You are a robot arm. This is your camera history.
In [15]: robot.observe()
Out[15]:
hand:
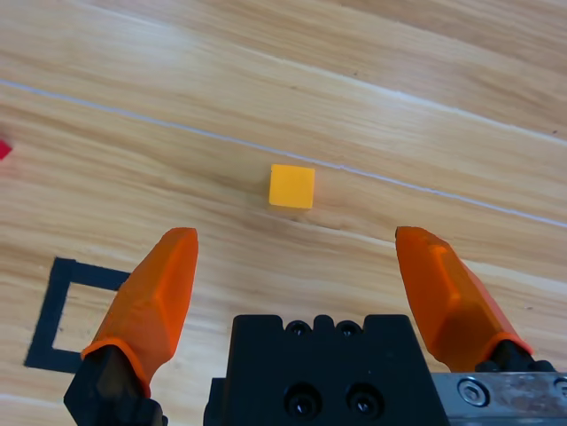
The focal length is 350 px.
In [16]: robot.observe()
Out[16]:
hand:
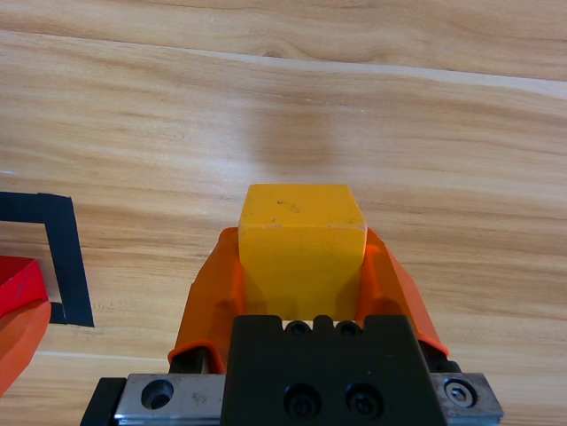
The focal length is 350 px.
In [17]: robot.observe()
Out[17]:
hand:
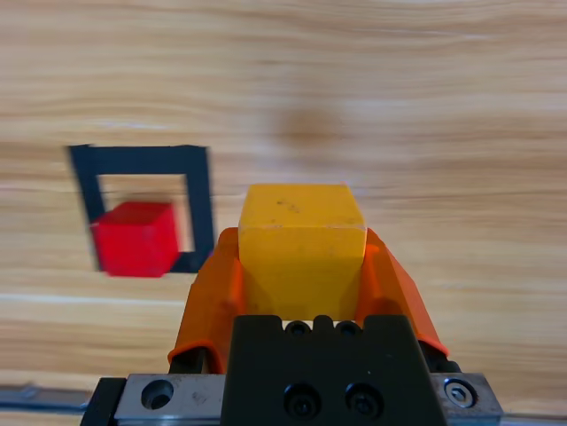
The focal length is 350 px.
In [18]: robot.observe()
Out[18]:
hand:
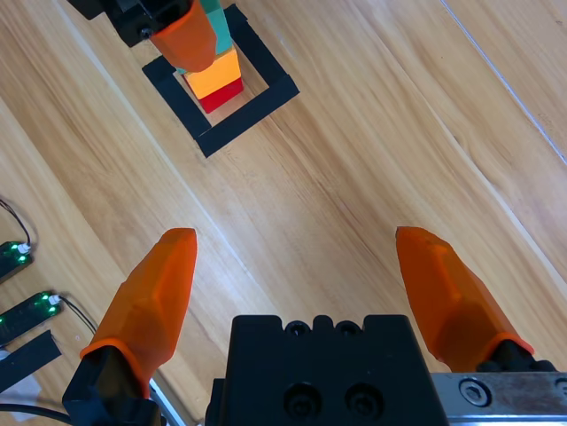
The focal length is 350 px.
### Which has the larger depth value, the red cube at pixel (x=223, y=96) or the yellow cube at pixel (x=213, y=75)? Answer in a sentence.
The red cube is the more distant one.

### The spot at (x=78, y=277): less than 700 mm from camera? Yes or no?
yes

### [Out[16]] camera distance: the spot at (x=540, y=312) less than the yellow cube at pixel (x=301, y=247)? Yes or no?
no

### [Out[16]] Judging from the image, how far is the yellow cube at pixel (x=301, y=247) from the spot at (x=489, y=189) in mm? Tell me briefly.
Roughly 152 mm.

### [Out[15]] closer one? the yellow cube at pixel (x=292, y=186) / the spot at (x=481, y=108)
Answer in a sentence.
The yellow cube at pixel (x=292, y=186) is nearer the lens.

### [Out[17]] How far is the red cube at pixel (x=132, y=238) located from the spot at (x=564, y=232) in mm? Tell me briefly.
Somewhere around 296 mm.

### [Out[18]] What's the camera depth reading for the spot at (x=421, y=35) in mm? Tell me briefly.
Looks like 311 mm.

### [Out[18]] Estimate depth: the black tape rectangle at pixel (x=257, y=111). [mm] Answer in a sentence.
I'd estimate 310 mm.

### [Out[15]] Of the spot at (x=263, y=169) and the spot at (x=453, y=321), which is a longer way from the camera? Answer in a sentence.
The more distant is the spot at (x=263, y=169).

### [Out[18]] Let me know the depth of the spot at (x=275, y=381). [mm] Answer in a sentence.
That's 67 mm.

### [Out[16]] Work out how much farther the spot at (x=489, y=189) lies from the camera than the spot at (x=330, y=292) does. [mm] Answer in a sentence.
The spot at (x=489, y=189) is 83 mm farther back.

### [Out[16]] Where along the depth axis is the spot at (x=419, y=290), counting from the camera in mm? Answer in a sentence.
It's 239 mm away.

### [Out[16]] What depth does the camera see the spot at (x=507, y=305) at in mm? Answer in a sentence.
It's 246 mm away.

